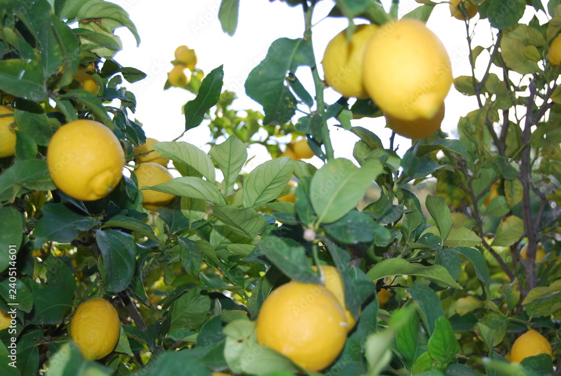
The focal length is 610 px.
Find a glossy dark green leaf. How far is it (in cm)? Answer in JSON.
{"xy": [275, 77], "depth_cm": 54.6}
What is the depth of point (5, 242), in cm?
63.1
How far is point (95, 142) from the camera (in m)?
0.595
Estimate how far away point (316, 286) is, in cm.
50.3
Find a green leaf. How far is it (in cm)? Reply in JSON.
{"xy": [412, 270], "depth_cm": 62.1}
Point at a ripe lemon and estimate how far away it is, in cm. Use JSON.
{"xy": [407, 70], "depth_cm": 48.4}
